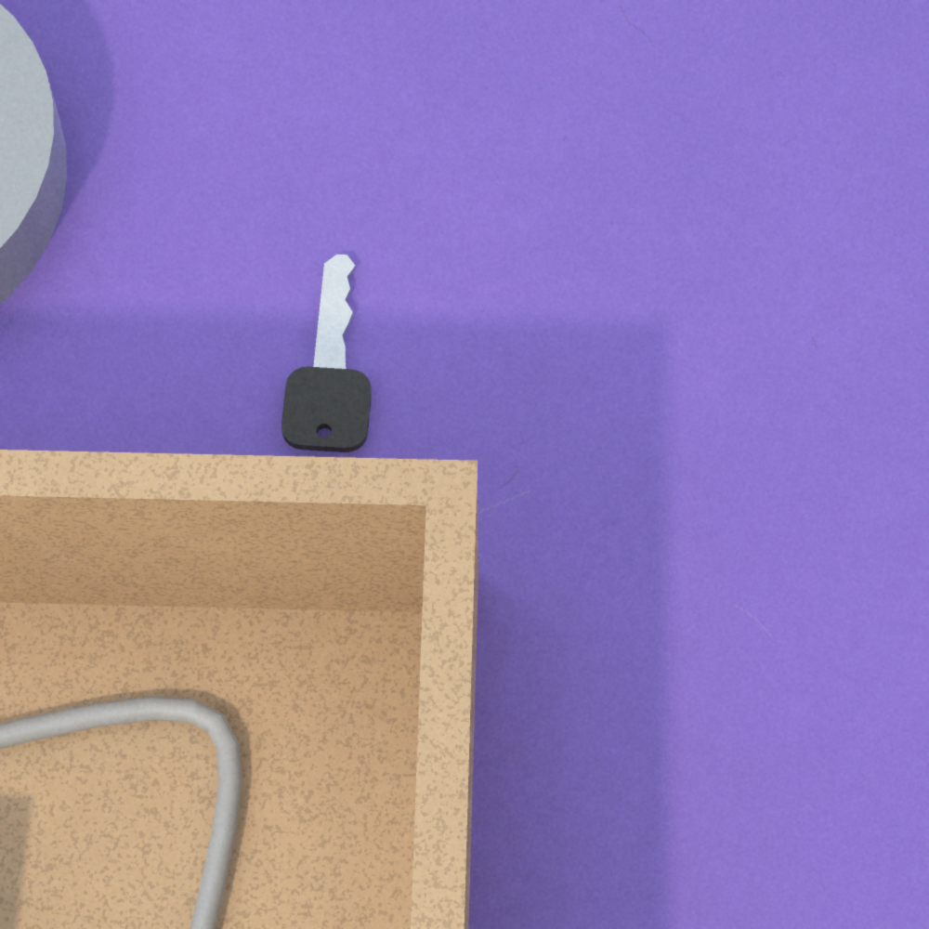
1. If I'm looking through this camera, how far away is point (x=9, y=899) (centimetres)? Digits only.
64.7
2. Give me the direct distance from the key at (x=329, y=378) to point (x=9, y=899). Answer in centimetres. Digits only.
15.8
3. Estimate the camera's range to the key at (x=329, y=378). Answer in centimetres. Digits only.
70.1
4. Which is the more distant of point (x=405, y=477) and point (x=1, y=45)?
point (x=1, y=45)
5. Can you tell how far point (x=225, y=635) is from the camera (centimetres)? Digits only.
67.3
6. Tell me how far into the scene point (x=533, y=627) sits, measured from the camera. Answer in centimetres. Digits only.
67.7
